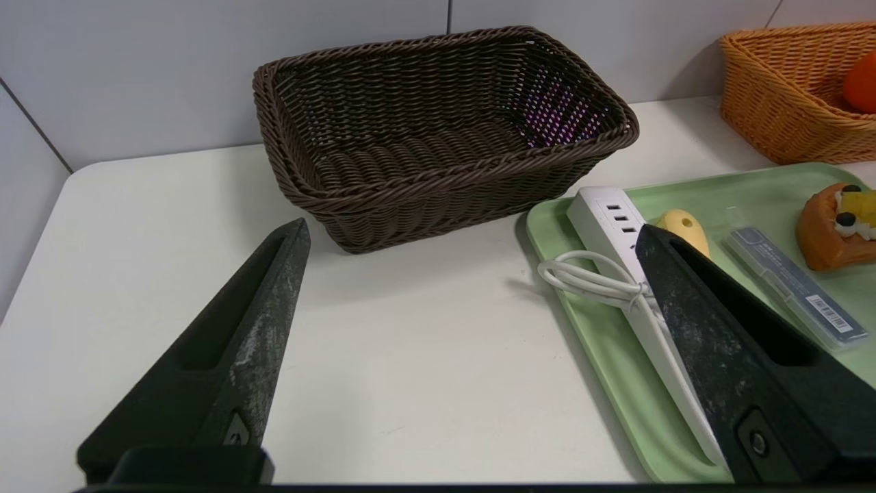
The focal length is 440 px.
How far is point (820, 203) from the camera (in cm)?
39.8
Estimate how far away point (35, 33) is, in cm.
35.9
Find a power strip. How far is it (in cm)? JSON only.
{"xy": [603, 214], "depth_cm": 38.0}
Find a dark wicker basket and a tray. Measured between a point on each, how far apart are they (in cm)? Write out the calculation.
Dark wicker basket: at (430, 132), depth ≈ 48.8 cm
Tray: at (770, 192), depth ≈ 46.0 cm
Offset across the image ≈ 36.6 cm
Depth offset = 48.8 - 46.0 = 2.8 cm
Distance = √(offset across the image² + depth offset²) = √(36.6² + 2.8²) = 36.7 cm
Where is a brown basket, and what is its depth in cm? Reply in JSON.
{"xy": [786, 108], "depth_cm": 45.1}
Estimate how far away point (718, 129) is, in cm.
54.0
